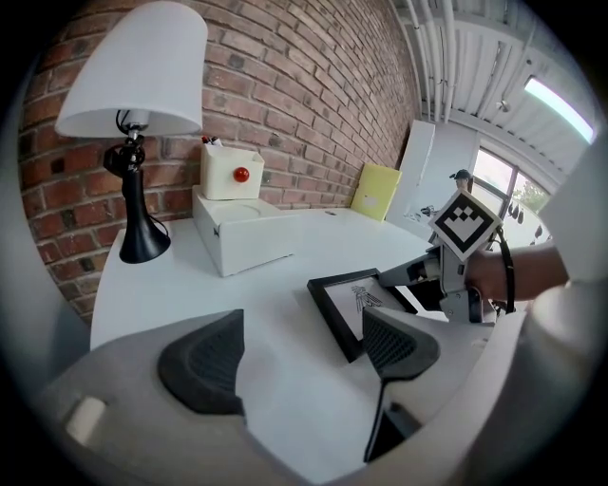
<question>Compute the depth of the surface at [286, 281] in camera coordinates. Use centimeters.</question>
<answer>The depth is 20.9 cm.</answer>
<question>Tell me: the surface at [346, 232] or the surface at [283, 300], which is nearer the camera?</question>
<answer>The surface at [283, 300] is in front.</answer>
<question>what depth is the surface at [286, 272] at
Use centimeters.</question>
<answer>Estimated at 22.6 cm.</answer>
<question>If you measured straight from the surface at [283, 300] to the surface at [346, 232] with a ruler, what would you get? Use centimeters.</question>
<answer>Best guess: 36.3 cm.</answer>
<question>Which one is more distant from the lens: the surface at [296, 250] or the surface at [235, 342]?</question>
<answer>The surface at [296, 250], by depth.</answer>
